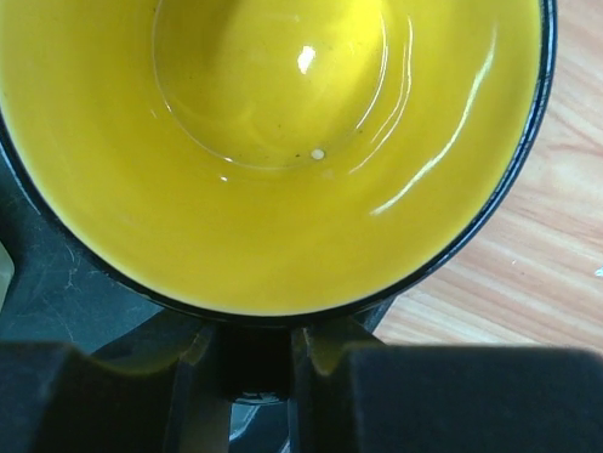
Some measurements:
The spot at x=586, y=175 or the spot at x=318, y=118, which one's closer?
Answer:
spot at x=318, y=118
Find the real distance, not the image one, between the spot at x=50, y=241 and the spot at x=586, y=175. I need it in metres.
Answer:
0.216
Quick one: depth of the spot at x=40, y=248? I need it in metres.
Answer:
0.187
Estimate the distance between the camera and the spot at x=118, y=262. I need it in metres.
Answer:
0.082
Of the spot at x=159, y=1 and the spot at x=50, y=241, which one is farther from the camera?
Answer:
spot at x=50, y=241
